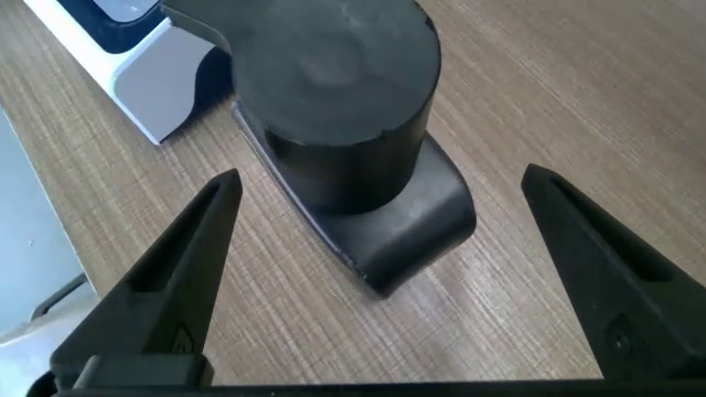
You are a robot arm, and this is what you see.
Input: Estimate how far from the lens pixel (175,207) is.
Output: Pixel (175,207) sits about 0.187 meters away.
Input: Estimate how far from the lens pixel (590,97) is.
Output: Pixel (590,97) sits about 0.199 meters away.
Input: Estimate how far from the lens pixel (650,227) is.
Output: Pixel (650,227) sits about 0.174 meters away.
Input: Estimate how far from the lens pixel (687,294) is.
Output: Pixel (687,294) sits about 0.071 meters away.
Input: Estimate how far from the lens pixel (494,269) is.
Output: Pixel (494,269) sits about 0.171 meters away.
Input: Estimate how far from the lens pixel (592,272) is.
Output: Pixel (592,272) sits about 0.086 meters away.
